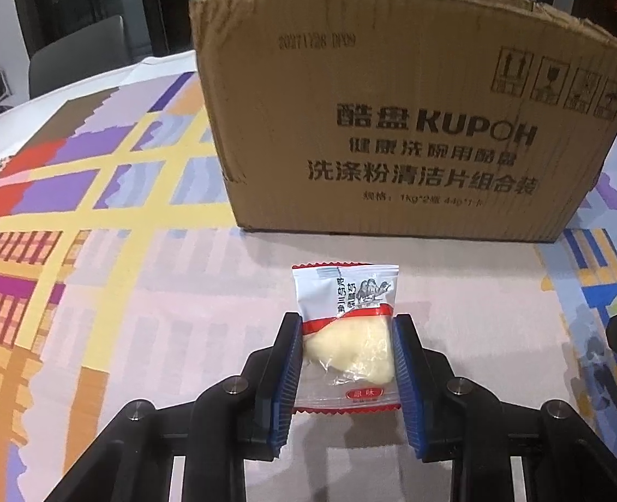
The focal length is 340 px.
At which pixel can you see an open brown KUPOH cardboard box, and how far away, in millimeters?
(405, 107), 139 millimeters

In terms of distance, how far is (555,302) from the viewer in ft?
0.565

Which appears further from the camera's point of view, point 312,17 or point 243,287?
point 243,287

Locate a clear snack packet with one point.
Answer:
(348, 303)

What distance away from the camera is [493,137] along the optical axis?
0.142 meters

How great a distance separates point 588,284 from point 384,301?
175 millimetres

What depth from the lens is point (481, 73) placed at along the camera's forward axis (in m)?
0.117

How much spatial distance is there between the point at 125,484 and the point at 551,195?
0.760ft

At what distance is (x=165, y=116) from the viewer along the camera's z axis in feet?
1.186

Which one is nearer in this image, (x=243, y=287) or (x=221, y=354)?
(x=221, y=354)

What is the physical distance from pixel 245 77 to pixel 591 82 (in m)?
0.168

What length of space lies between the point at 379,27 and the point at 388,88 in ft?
0.096

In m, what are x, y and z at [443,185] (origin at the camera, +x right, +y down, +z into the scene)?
(0.074, -0.036, 0.173)

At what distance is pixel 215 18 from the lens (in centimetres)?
11.4

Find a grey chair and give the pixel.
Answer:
[78,52]

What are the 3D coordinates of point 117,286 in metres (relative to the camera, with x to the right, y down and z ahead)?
(-0.134, 0.025, 0.207)

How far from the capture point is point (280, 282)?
20.2cm

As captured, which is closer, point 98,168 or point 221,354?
point 221,354

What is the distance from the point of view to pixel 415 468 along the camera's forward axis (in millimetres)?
128

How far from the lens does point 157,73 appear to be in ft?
1.597
